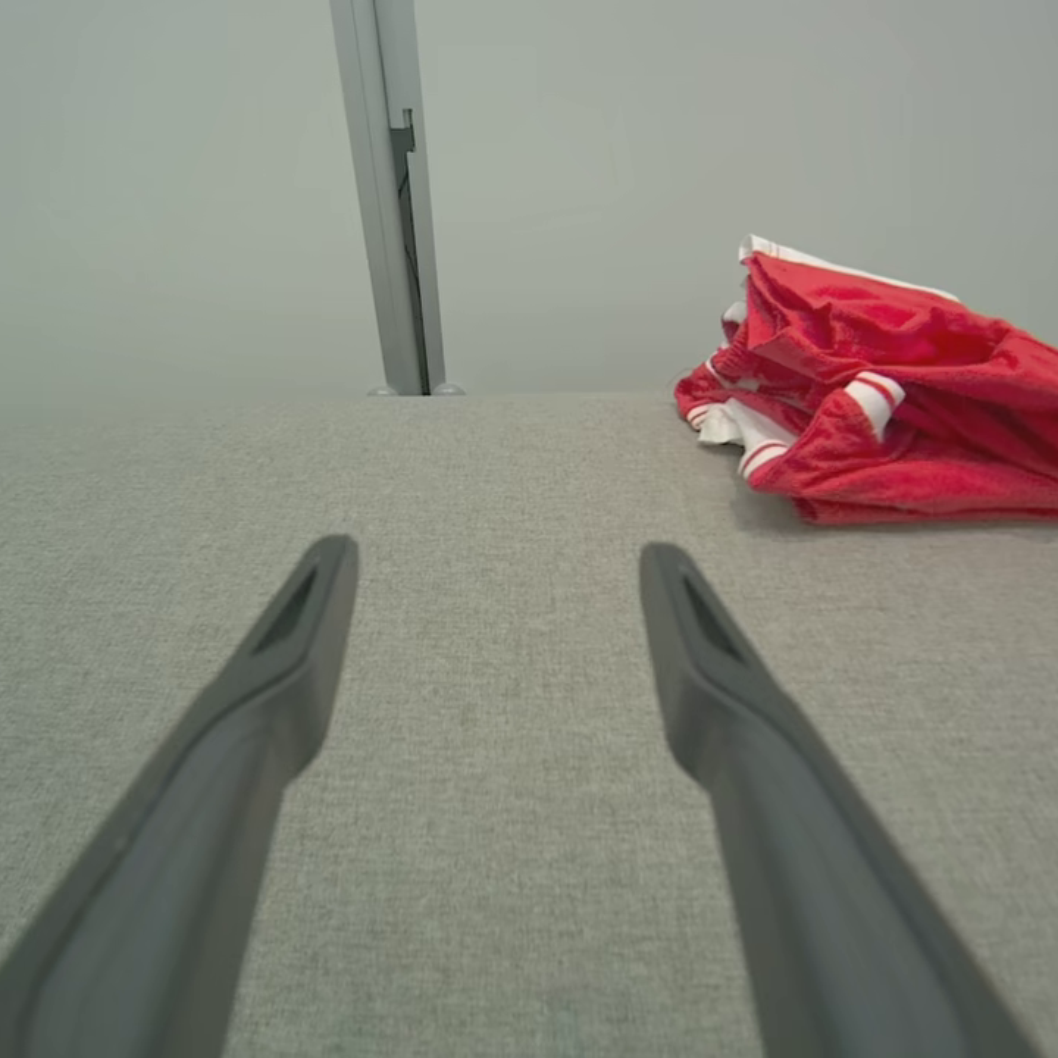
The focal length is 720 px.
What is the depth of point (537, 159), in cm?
64.7
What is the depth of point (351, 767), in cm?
22.0
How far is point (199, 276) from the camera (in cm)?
71.6
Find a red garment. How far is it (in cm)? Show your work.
Position in the image: (904, 413)
Opposite edges: (910, 520), (970, 312)
Size in the image = sqrt((970 - 910)^2 + (520 - 312)^2) = 216 px
True size ≈ 9.5 cm
Distance = focal length * true size / size in the image = 720 * 9.5 / 216 = 31.7 cm
